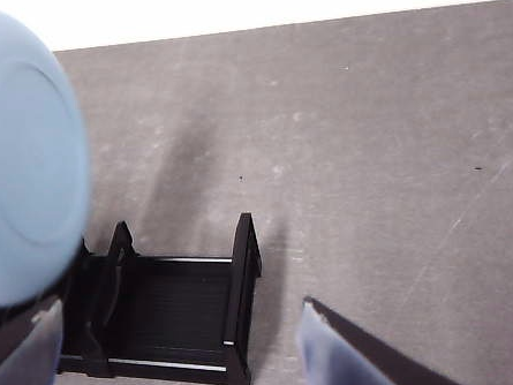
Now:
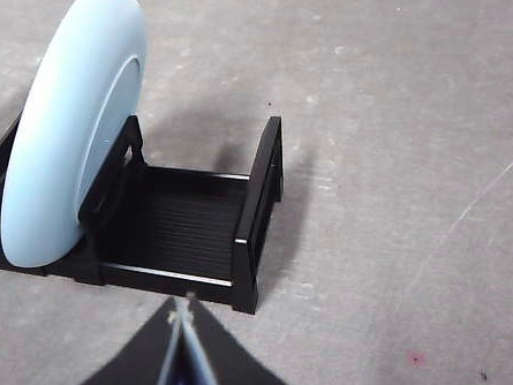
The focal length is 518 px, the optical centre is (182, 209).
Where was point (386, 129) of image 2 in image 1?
[346, 195]
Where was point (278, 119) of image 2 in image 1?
[249, 214]
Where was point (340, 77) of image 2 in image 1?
[301, 145]
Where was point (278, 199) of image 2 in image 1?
[258, 275]
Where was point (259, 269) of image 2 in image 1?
[249, 346]
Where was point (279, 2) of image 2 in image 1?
[239, 69]
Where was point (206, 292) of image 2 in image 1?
[205, 377]
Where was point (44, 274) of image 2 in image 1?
[59, 372]
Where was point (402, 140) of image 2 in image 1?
[361, 204]
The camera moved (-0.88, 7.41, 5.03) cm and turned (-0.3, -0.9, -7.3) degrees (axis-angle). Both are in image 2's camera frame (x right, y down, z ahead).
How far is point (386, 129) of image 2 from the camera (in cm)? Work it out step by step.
In image 1: (346, 195)
Lens distortion: small
Without the rotation = (346, 195) rotated by (0.3, 0.9, 7.3) degrees = (356, 214)
Parallax in y = 214 - 129 = 85 px
Pixels from centre = 214 - 209 = 5 px
Depth = (focal length * move down - pixels from centre * move ahead) / parallax = (518 * 7.41 - 5 * 5.03) / 85 = (3838.38 - 25.15) / 85 = 3813.23 / 85 = 44.9 cm
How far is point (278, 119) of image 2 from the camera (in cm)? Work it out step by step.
In image 1: (249, 214)
Lens distortion: small
Without the rotation = (249, 214) rotated by (0.3, 0.9, 7.3) degrees = (256, 220)
Parallax in y = 220 - 119 = 101 px
Pixels from centre = 220 - 209 = 11 px
Depth = (focal length * move down - pixels from centre * move ahead) / parallax = (518 * 7.41 - 11 * 5.03) / 101 = (3838.38 - 55.33) / 101 = 3783.05 / 101 = 37.5 cm
